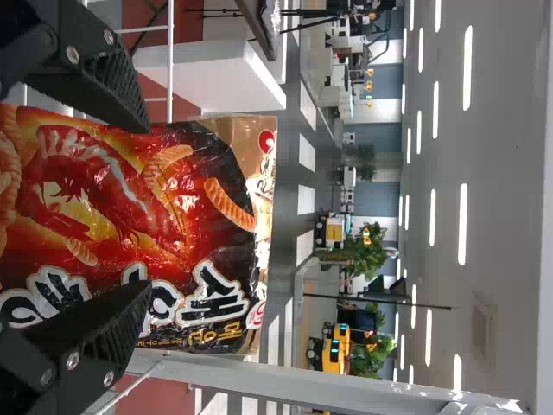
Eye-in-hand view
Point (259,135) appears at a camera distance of twenty-one centimetres.
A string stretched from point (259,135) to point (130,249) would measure ten centimetres.
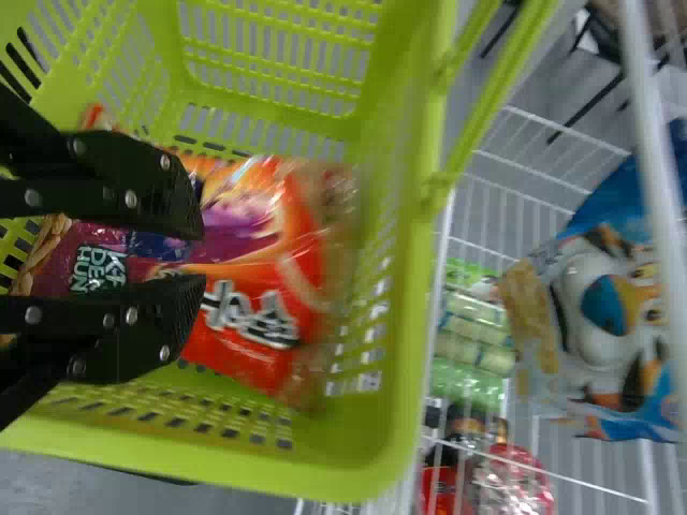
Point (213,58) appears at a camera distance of thirty-eight centimetres.
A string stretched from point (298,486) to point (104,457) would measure seven centimetres.
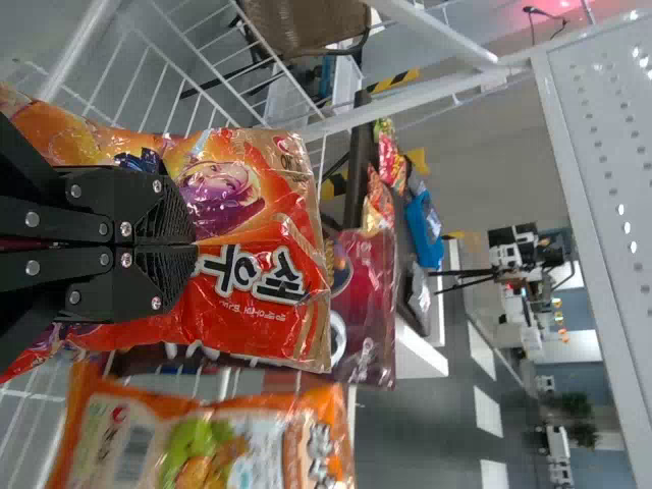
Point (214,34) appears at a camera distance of two hundred three centimetres.
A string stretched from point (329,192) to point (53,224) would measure one hundred ninety-nine centimetres.
